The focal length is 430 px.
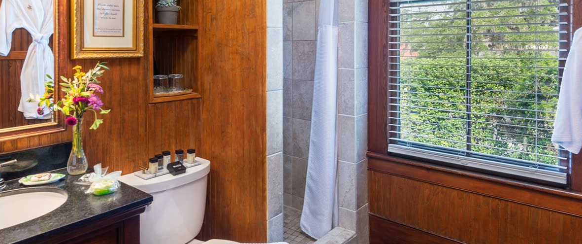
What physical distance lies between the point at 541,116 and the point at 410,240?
1.04m

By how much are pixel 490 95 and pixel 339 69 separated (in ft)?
2.84

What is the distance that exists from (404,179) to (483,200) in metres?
0.46

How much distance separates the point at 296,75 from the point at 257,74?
50.9 inches

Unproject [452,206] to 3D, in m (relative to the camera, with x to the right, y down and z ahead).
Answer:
(0.93, 0.49, 2.55)

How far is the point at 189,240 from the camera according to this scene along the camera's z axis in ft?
6.58

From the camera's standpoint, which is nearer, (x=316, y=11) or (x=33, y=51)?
(x=33, y=51)

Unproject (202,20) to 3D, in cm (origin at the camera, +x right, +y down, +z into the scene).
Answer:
(-46, -51, 219)

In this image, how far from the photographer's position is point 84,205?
1.35 m

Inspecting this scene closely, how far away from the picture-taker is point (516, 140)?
2.35 m

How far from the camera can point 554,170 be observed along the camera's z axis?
7.37 feet

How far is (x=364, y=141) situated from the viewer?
9.30 feet

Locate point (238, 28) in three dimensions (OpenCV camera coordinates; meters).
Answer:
(-0.25, -0.44, 2.04)

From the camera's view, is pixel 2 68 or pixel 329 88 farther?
pixel 329 88

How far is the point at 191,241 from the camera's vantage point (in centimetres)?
206

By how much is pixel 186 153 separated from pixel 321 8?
125cm

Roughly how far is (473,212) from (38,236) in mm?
2185

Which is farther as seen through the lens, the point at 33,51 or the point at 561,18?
the point at 561,18

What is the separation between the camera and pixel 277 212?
6.97 feet

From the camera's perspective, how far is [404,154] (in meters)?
2.73

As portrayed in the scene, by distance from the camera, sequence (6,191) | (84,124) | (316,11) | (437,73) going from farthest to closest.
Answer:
(316,11) > (437,73) > (84,124) > (6,191)

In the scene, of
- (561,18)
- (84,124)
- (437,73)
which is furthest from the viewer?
(437,73)

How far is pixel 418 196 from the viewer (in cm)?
269
